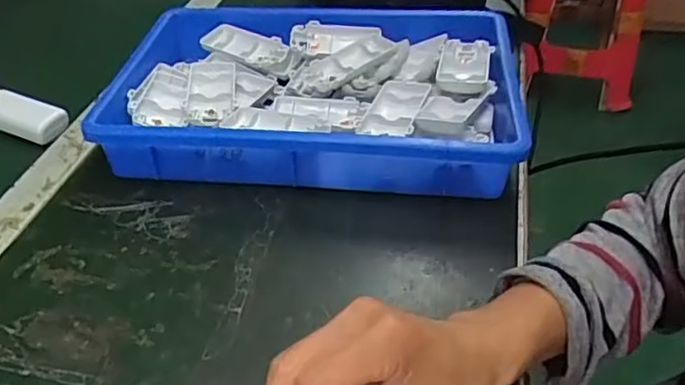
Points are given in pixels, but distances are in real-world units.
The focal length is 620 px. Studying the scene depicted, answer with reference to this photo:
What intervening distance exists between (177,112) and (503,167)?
0.977ft

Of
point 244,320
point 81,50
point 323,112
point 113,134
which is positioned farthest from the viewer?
point 81,50

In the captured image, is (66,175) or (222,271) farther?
(66,175)

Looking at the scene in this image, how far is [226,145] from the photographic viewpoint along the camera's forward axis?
0.503 metres

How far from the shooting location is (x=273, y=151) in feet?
1.643

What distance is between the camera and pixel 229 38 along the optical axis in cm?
67.5

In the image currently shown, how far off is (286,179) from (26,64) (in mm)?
719

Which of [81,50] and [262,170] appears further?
[81,50]

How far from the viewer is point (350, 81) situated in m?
0.602

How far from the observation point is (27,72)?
3.356ft

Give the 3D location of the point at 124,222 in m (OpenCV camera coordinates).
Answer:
(-0.185, 0.026, 0.511)

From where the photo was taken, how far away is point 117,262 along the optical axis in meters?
0.473

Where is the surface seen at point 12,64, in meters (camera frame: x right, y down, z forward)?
(-0.569, -0.220, 1.018)

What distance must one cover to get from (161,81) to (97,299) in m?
0.253

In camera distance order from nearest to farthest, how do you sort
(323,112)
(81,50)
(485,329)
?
(485,329) < (323,112) < (81,50)

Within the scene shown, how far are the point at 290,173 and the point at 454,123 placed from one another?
14.5cm

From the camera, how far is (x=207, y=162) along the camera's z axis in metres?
0.530

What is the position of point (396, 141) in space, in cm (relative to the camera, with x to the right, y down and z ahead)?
(4.2, -4.0, 48.2)

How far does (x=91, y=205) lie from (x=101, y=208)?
1.1 cm

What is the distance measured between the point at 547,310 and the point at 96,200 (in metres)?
0.381

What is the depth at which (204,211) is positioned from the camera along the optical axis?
518 millimetres

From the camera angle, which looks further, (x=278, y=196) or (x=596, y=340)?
(x=278, y=196)

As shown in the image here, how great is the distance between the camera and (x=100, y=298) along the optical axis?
0.445 metres
